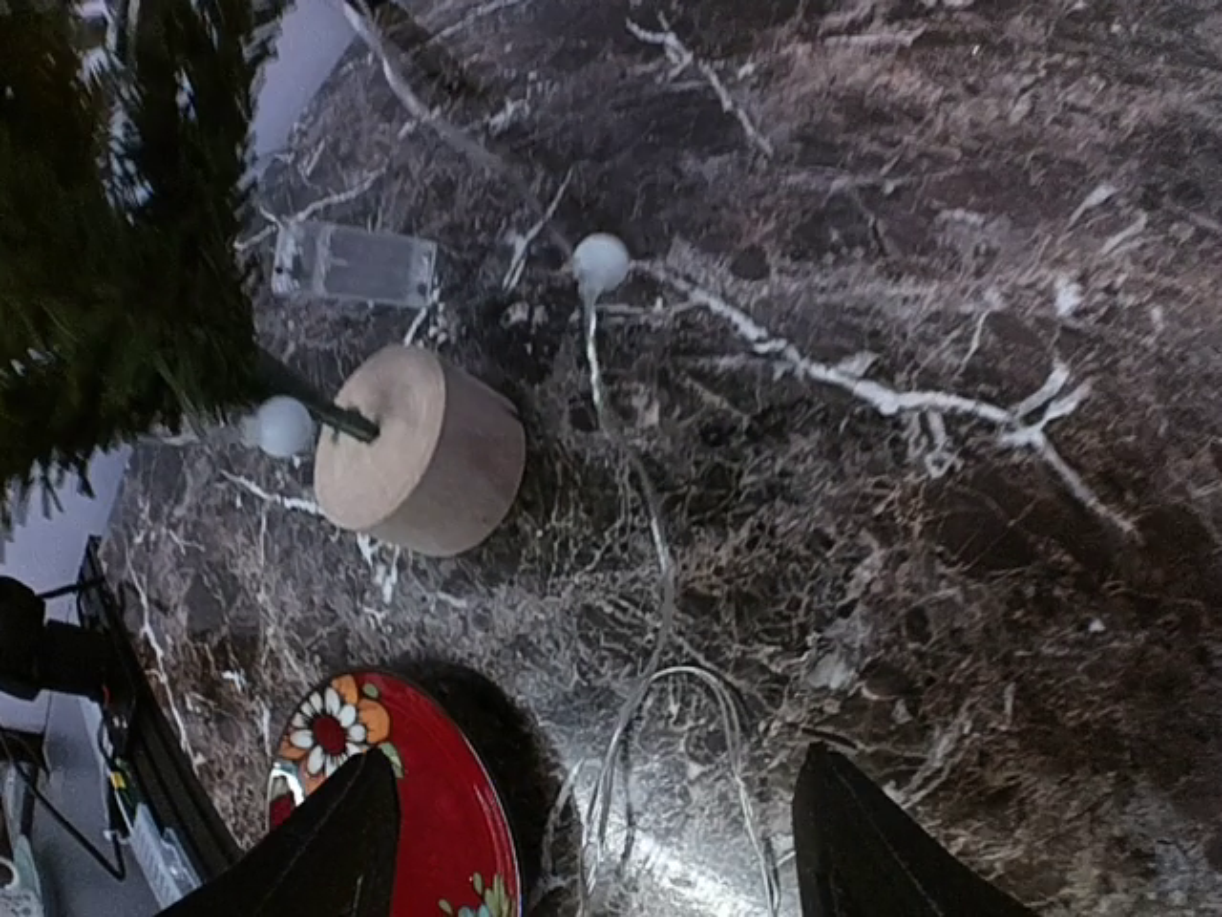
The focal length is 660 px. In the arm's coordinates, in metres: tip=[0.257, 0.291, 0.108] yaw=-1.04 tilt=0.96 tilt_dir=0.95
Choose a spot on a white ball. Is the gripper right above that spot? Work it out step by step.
White ball: pixel (281, 419)
Where the gripper would land: (772, 750)
Error right in the picture ~ -0.083 m
Error up in the picture ~ 0.081 m
Picture right, in the arm's axes = (cos(yaw), sin(yaw)) = (cos(-1.04), sin(-1.04)) = (0.506, -0.862)
Picture up, in the arm's axes = (-sin(yaw), cos(yaw)) = (0.862, 0.506)
Move = error right * picture right + error up * picture up = -0.083 * (0.506, -0.862) + 0.081 * (0.862, 0.506) = (0.028, 0.113) m
Goal = tip + move = (0.257, 0.291) + (0.028, 0.113) = (0.285, 0.404) m
Length of the move = sqrt(0.028**2 + 0.113**2) = 0.116 m
Lined up (within 0.02 m)? 0.116 >= 0.02, so no
